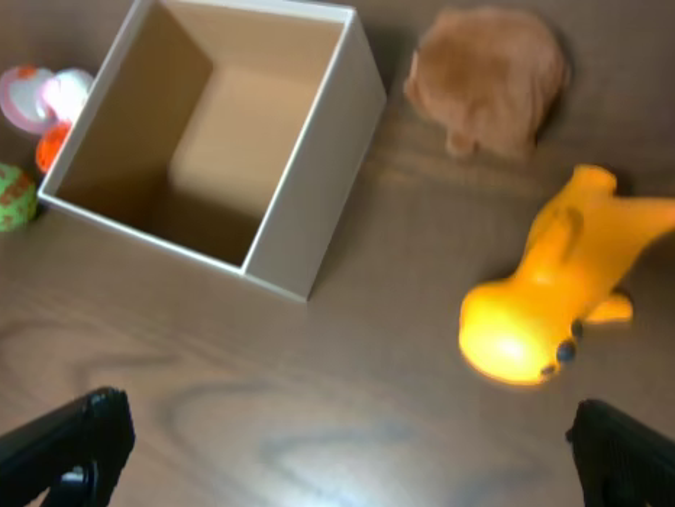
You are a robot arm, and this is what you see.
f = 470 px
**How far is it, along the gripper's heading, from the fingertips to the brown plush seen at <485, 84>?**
About 9.5 in.

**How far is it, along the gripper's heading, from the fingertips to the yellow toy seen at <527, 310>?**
About 6.1 in.

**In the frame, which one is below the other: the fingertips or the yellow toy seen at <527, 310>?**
The fingertips.

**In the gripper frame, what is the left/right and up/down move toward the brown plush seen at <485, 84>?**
3.3 in to the right and 1.9 in up.

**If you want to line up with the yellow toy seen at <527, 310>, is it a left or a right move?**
Right.

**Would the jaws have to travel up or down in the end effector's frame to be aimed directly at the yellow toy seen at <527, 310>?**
Down.

